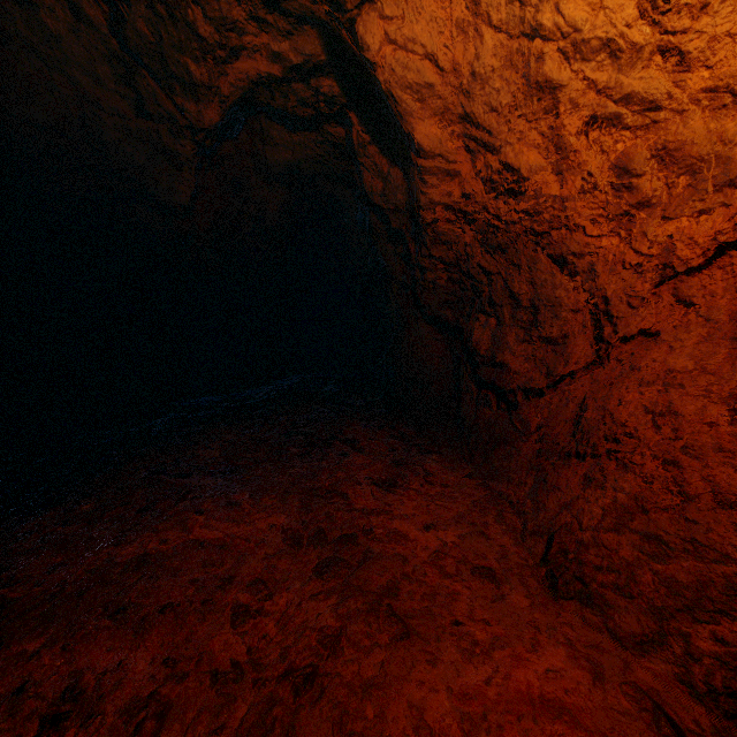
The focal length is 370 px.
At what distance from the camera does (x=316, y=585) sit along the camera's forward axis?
6.23ft

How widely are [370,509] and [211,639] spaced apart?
3.78ft

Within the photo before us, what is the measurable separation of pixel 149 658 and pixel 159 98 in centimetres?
471

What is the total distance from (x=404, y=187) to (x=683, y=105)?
2604 mm

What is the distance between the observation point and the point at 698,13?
1871 millimetres

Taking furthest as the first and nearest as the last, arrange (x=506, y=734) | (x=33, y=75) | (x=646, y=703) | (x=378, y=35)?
(x=33, y=75) → (x=378, y=35) → (x=646, y=703) → (x=506, y=734)

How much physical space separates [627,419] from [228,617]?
2.26 m

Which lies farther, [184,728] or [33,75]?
[33,75]

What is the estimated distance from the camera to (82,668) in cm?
149

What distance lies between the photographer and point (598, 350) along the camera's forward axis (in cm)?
249

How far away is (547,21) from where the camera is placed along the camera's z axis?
243 centimetres

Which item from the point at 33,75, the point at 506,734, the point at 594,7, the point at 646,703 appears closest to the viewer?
the point at 506,734

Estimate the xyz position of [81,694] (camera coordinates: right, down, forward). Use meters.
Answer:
(-1.09, 1.24, 1.40)

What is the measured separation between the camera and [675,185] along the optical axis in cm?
217

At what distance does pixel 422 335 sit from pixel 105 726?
12.9 feet

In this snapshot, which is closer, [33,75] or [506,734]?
[506,734]

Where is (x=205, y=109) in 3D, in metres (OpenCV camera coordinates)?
(-1.67, -2.65, 3.77)

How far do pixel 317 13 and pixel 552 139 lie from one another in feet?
7.59

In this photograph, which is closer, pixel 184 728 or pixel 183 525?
pixel 184 728

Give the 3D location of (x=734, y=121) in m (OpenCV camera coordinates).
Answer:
(1.90, -1.28, 1.92)

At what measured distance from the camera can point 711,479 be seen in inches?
60.3

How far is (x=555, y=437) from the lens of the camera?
252 cm

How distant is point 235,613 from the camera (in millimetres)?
1755
